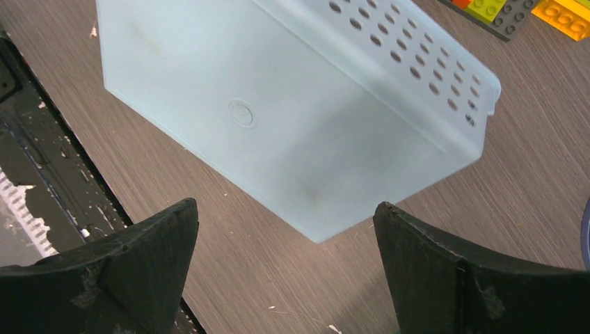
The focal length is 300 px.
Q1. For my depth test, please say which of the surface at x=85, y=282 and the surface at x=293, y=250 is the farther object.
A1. The surface at x=293, y=250.

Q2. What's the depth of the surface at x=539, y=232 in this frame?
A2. Maybe 14.1 inches.

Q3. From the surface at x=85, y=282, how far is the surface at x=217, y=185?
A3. I get 12.6 inches.

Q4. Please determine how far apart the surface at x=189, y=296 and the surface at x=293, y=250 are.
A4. It comes to 6.1 inches.

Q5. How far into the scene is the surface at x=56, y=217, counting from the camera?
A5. The camera is 15.7 inches from the surface at x=56, y=217.

